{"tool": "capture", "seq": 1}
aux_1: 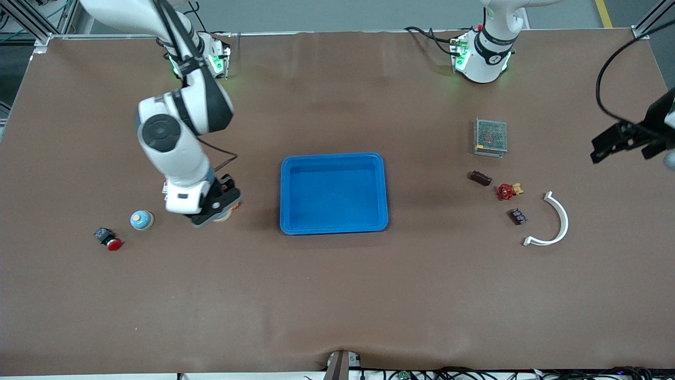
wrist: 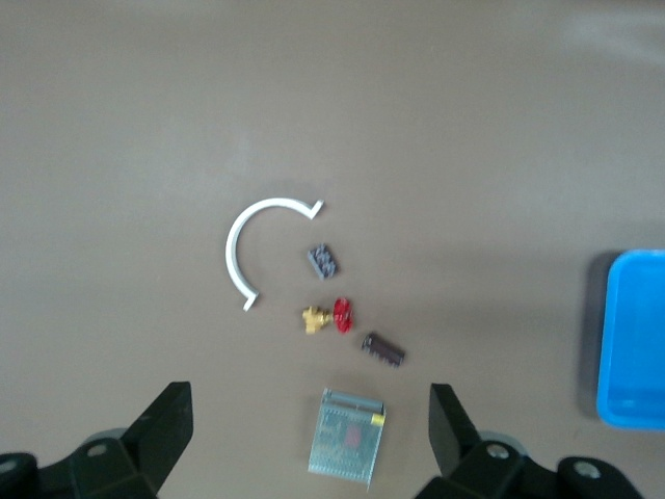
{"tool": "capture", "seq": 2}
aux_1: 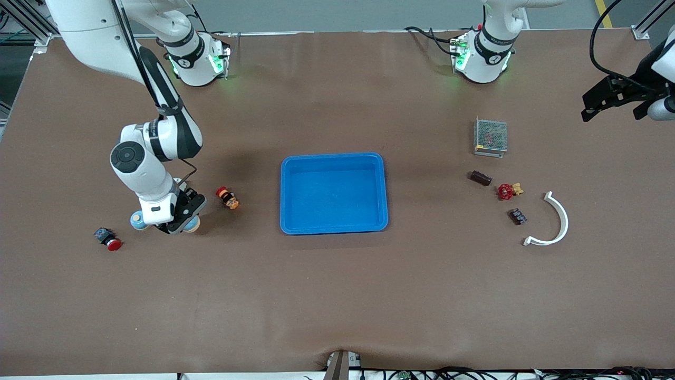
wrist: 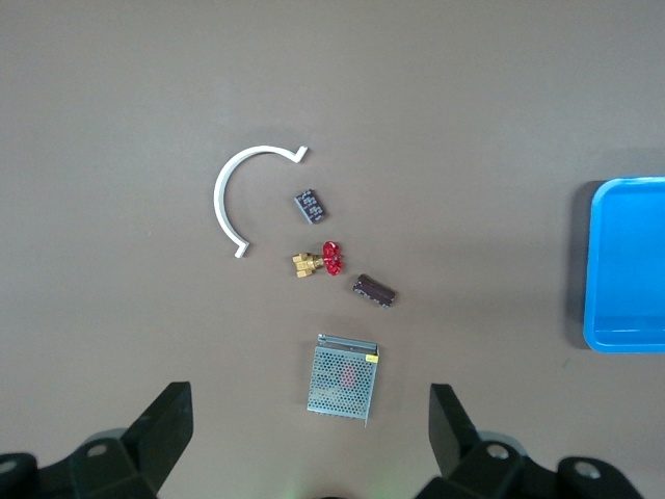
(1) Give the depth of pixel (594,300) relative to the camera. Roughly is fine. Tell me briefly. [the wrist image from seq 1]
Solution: Around 24 inches.
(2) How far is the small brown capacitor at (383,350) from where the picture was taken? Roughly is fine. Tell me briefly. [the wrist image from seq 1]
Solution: About 24 inches.
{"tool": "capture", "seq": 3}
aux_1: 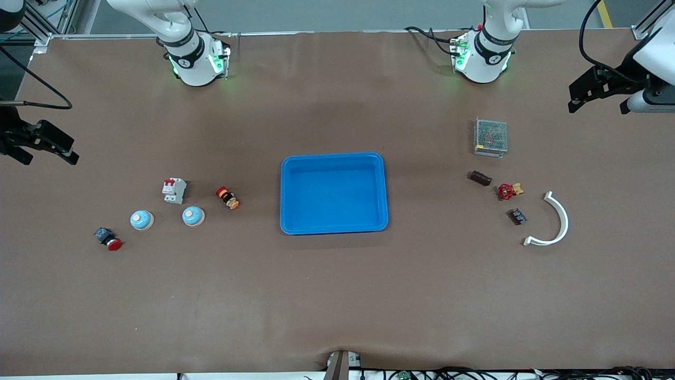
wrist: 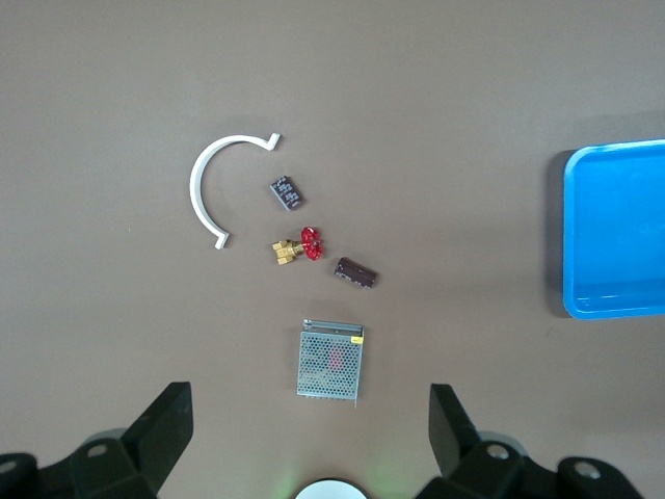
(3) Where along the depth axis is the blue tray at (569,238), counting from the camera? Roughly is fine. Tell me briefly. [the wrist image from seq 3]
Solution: It's roughly 23 inches from the lens.
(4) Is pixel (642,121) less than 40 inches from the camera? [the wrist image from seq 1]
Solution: Yes.
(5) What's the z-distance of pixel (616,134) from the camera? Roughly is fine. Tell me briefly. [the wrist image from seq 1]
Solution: Depth: 23 inches.
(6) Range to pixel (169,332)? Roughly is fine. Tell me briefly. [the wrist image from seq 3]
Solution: Estimated at 27 inches.
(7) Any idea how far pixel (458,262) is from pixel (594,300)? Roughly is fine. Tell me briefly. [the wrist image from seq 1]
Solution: They're about 8 inches apart.
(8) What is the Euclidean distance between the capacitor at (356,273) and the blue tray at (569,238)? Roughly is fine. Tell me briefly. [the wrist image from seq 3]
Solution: 13 inches
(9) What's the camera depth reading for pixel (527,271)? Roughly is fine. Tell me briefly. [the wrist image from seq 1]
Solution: Close to 24 inches.
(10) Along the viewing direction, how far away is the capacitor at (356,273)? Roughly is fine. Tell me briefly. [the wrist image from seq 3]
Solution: Maybe 25 inches.
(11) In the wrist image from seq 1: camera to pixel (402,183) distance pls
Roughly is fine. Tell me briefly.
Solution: It's about 24 inches away.
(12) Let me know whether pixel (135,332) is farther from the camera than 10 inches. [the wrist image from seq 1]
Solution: Yes.
